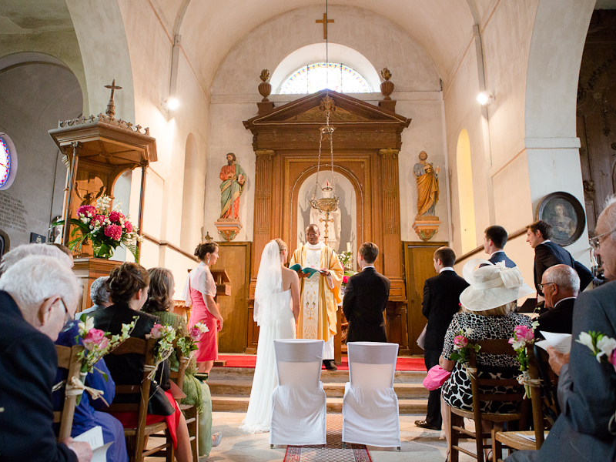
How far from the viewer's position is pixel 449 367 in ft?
11.0

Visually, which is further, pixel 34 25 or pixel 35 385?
pixel 34 25

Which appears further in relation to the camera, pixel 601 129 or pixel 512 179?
pixel 601 129

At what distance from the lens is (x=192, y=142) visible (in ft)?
31.2

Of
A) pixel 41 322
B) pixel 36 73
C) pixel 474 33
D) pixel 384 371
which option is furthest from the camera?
pixel 36 73

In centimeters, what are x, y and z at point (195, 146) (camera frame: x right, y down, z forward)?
(-219, -165, 959)

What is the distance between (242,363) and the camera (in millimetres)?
7046

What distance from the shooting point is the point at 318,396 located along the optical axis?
3.88m

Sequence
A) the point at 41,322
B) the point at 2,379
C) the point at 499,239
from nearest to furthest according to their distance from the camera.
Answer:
the point at 2,379 → the point at 41,322 → the point at 499,239

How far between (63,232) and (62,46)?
17.4 feet

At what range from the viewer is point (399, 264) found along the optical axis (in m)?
9.61

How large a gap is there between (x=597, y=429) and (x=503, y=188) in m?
6.26

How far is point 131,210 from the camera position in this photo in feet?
21.2

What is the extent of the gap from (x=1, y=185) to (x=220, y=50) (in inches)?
219

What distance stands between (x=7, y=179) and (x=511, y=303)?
10957mm

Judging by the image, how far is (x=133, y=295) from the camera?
9.28ft

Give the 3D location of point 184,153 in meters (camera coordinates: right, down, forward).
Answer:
(-2.23, -1.40, 8.84)

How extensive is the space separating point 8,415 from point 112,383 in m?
1.02

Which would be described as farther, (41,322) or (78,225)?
(78,225)

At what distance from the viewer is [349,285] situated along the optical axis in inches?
205

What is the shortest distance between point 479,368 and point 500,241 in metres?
2.04

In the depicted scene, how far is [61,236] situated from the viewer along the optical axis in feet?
17.5

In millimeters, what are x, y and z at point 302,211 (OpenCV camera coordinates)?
(-110, -424, 10656)
